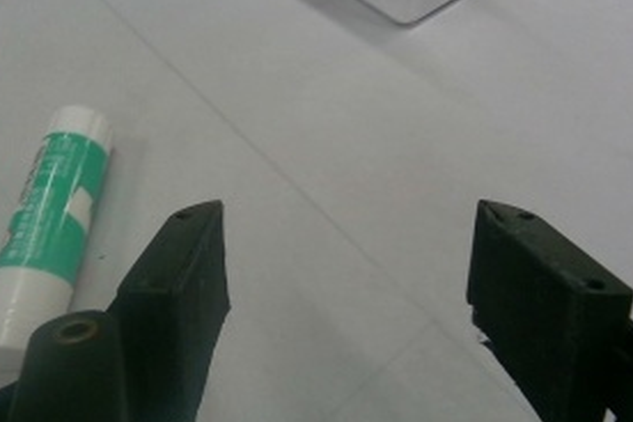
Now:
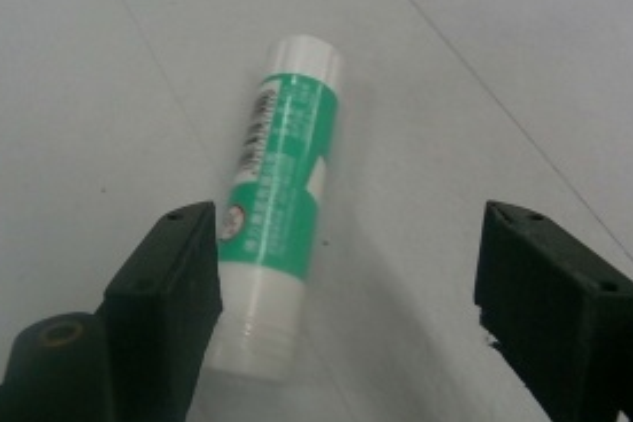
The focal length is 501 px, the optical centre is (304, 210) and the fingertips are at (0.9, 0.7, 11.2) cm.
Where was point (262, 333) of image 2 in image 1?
[22, 315]
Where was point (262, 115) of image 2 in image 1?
[35, 164]
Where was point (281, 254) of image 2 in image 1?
[38, 256]
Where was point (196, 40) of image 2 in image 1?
[9, 126]
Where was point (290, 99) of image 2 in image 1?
[55, 150]
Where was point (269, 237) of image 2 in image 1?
[31, 246]
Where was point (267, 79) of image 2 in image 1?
[43, 139]
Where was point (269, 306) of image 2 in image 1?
[30, 295]
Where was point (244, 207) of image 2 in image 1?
[12, 229]
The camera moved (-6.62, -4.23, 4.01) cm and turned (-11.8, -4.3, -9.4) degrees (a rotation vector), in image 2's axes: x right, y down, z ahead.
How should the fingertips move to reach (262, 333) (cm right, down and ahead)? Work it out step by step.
Match in image 1: (22, 315)
Lens distortion: small
Without the rotation = (22, 315) rotated by (11.8, 4.3, 9.4) degrees = (68, 167)
Disparity in x = 68 - 262 = -194 px
Pixels from centre = 68 - 304 = -236 px
Depth = (focal length * move right - pixels from centre * move ahead) / disparity = (501 * (-6.62) - (-236) * 4.01) / (-194) = (-3316.62 - (-946.36)) / (-194) = -2370.26 / (-194) = 12.2 cm
Right of the camera = (x - centre x) * depth / focal length = (262 - 304) * 12.2 / 501 = -1.0 cm
Down from the camera = (y - centre y) * depth / focal length = (333 - 210) * 12.2 / 501 = 3.0 cm
Offset = (right, down, depth) - fingertips = (-1.0, 3.0, 12.2) - (0.9, 0.7, 11.2) = (-1.9, 2.3, 1.0) cm
Between the fingers? no
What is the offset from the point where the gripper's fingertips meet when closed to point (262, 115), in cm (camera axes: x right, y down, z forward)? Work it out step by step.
Match in image 1: (35, 164)
Lens distortion: small
Without the rotation = (35, 164) rotated by (11.8, 4.3, 9.4) degrees = (89, 19)
Disparity in x = 89 - 262 = -173 px
Pixels from centre = 89 - 304 = -215 px
Depth = (focal length * move right - pixels from centre * move ahead) / disparity = (501 * (-6.62) - (-215) * 4.01) / (-173) = (-3316.62 - (-862.15)) / (-173) = -2454.47 / (-173) = 14.2 cm
Right of the camera = (x - centre x) * depth / focal length = (262 - 304) * 14.2 / 501 = -1.2 cm
Down from the camera = (y - centre y) * depth / focal length = (115 - 210) * 14.2 / 501 = -2.7 cm
Offset = (right, down, depth) - fingertips = (-1.2, -2.7, 14.2) - (0.9, 0.7, 11.2) = (-2.1, -3.4, 3.0) cm
Between the fingers? no
